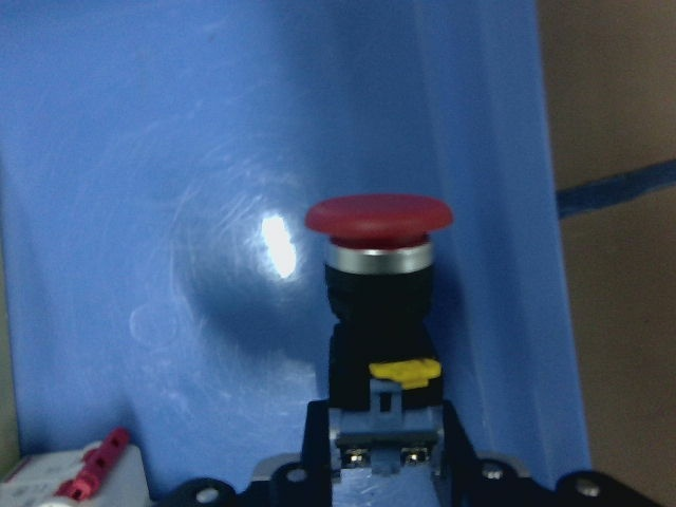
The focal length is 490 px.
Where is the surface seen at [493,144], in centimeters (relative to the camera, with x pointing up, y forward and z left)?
(3.2, 13.9, -4.3)

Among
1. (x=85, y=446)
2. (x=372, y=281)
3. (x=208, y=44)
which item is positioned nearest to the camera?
(x=372, y=281)

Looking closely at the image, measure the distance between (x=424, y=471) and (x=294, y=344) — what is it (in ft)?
0.231

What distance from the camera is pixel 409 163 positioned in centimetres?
16.3

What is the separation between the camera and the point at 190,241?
6.59 inches

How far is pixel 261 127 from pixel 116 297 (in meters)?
0.077

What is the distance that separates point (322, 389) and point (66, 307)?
0.095 meters

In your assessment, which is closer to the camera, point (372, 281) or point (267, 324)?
point (372, 281)

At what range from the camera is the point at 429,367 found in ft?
0.395

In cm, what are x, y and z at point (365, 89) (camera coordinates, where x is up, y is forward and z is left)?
(5.4, 15.8, -0.8)

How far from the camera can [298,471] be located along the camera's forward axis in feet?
0.372

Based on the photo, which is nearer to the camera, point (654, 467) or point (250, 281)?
point (250, 281)

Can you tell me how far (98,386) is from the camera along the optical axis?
17.6 centimetres

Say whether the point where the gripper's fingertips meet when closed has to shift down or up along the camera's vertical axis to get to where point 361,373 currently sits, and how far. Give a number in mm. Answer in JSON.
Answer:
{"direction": "up", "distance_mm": 28}

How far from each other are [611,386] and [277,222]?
0.457 ft

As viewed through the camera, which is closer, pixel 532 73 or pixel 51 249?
pixel 532 73

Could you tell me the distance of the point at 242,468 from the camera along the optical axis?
184mm

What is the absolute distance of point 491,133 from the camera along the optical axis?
0.139 meters

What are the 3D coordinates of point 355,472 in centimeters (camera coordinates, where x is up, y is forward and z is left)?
(-8.2, 18.5, -0.5)

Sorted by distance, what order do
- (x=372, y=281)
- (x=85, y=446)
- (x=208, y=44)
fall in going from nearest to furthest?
1. (x=372, y=281)
2. (x=208, y=44)
3. (x=85, y=446)

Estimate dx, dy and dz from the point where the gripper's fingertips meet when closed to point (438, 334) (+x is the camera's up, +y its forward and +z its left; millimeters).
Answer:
(30, 13, -22)

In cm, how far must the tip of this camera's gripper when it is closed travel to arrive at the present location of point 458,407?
3.7

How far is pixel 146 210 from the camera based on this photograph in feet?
0.541

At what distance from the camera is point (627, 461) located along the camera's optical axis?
7.54 inches

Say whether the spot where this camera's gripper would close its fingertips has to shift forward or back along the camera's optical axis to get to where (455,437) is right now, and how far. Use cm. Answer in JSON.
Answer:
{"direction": "back", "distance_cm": 2.8}

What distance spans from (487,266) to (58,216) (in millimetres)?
142

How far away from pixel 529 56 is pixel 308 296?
100mm
